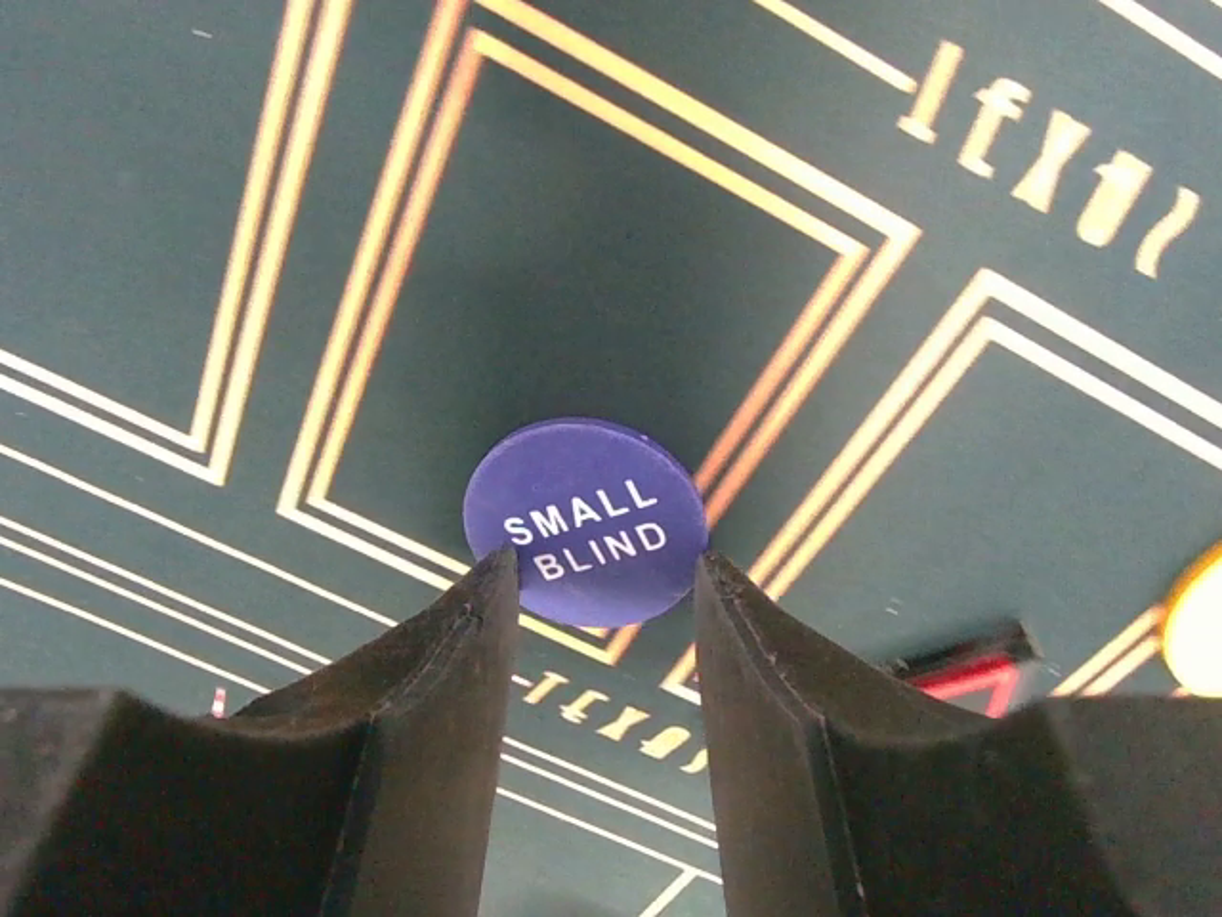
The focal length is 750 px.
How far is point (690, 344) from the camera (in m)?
0.129
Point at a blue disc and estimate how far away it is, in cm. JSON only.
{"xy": [600, 511], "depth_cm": 14.3}
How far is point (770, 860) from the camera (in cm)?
7.5
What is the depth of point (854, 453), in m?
0.136
